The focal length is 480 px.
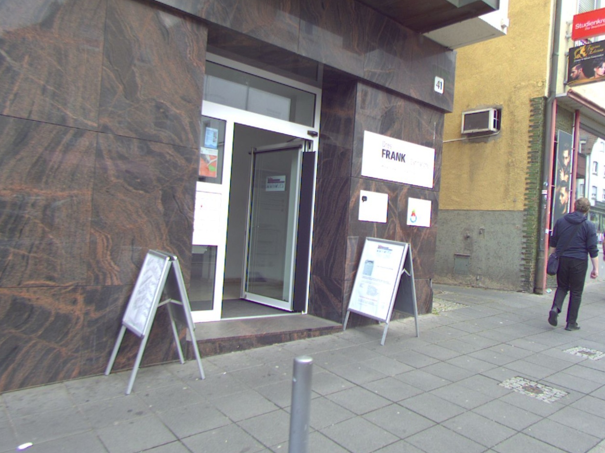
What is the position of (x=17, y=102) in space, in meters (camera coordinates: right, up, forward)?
(-2.06, 0.87, 3.50)

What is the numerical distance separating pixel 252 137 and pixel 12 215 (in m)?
6.14

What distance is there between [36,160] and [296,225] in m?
3.30

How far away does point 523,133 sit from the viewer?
9028 millimetres

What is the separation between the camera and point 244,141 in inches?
361

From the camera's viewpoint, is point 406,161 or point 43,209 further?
point 406,161

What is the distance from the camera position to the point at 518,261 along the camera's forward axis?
8.96 meters

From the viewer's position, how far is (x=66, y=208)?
3.74 m

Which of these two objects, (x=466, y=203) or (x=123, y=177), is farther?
(x=466, y=203)

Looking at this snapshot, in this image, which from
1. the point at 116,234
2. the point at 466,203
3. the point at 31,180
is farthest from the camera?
the point at 466,203

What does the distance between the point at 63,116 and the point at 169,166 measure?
0.91 metres

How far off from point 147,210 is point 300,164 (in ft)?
8.34

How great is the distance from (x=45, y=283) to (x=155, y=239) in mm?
915

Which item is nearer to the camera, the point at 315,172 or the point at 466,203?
the point at 315,172

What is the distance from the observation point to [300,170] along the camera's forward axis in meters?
6.27

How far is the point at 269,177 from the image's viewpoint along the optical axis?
9328 millimetres

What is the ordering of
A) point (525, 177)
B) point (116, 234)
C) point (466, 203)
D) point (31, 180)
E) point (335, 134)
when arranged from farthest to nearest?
1. point (466, 203)
2. point (525, 177)
3. point (335, 134)
4. point (116, 234)
5. point (31, 180)

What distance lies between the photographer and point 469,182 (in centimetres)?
990

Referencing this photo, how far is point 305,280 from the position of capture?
6.14 meters

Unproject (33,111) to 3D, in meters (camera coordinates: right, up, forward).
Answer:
(-1.99, 0.82, 3.58)

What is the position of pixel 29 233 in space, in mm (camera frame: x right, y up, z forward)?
(-2036, -46, 3623)

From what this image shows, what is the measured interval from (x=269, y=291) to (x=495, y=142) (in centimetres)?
532

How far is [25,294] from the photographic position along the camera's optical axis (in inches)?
143
